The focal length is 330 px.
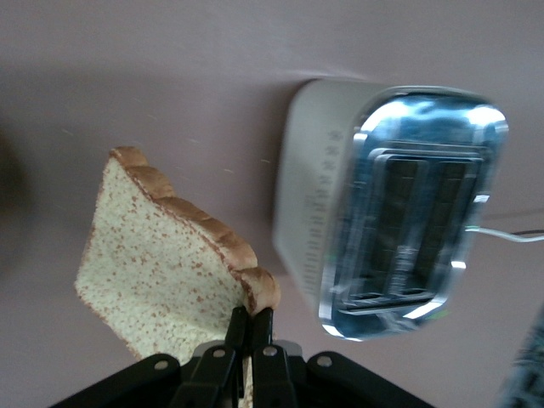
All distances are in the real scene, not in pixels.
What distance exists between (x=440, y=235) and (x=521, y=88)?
1.099ft

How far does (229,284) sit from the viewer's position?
0.15 metres

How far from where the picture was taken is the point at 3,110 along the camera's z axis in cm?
32.8

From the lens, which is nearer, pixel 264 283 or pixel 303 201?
pixel 264 283

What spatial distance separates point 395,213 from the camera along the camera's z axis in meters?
0.28

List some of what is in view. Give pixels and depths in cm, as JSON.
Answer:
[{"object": "bread", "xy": [166, 272], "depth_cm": 16.8}, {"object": "toaster", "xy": [399, 221], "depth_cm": 28.9}]

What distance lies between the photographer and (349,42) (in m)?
0.39

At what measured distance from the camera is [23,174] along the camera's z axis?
0.35 m

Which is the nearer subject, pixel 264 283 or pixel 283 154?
pixel 264 283

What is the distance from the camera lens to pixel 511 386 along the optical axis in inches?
32.36

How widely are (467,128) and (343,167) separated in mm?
108

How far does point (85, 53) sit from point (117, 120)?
2.75 inches

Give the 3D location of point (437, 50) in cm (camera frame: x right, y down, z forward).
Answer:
(21.4, -20.3, 42.7)

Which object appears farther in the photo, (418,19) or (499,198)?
(499,198)

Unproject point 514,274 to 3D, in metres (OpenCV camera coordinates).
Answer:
(0.482, 0.139, 0.652)

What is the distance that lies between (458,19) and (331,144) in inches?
11.74

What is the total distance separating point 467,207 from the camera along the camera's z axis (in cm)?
30.6

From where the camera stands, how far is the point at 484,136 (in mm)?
273
